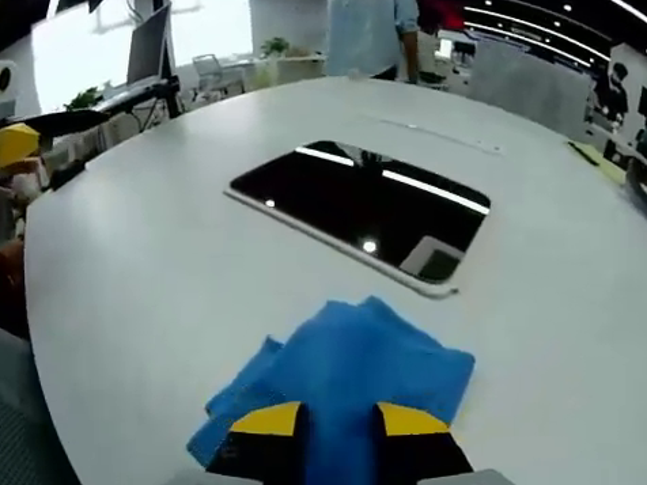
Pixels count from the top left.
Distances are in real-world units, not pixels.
How far do you reckon point <461, 86> is from point <186, 53>? Answer: 401.7 centimeters.
Is the camera more than 20 centimeters away from point <169, 450>? (Y/N) Answer: N.
Of point <186, 53> and point <513, 362>, which has the smaller depth? Answer: Point <513, 362>.
When you look at this picture and think about how far things are from the camera, which would you say is nearer, point <436, 396> or point <461, 86>? Answer: Point <436, 396>.
Along the viewing direction, how far away is point <313, 417>? Answer: 10.2 centimeters.
Estimate the real-world distance between point <169, 450> and point <181, 309>. Answer: 9.2 centimeters.
depth from camera for point <181, 309> Answer: 16.8 centimeters.
